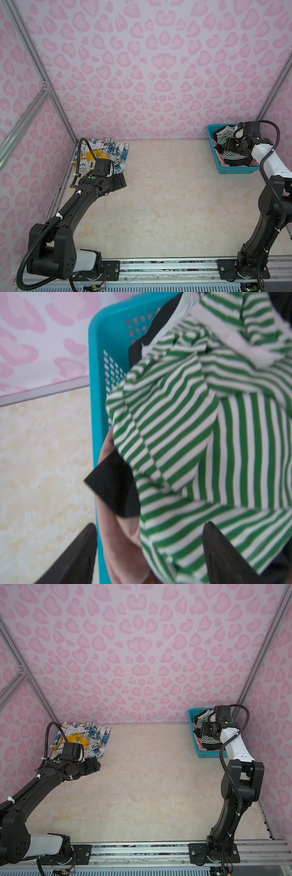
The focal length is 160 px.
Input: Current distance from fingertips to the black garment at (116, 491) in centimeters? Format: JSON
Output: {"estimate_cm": 6.2}
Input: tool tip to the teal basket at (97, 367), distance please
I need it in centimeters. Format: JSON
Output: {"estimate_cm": 18.1}
